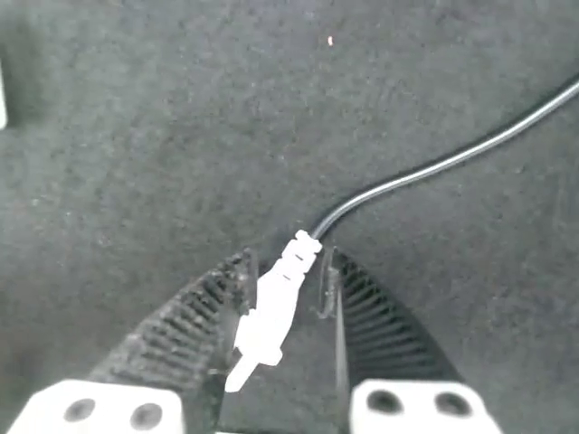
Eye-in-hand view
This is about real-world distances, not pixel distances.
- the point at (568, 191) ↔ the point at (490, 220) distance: 0.023 m
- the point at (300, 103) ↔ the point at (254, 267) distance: 0.050 m
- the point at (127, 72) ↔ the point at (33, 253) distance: 0.069 m
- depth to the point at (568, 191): 0.122 m
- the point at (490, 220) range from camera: 0.126 m
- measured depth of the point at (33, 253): 0.137 m
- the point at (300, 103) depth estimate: 0.118 m
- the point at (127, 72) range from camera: 0.117 m
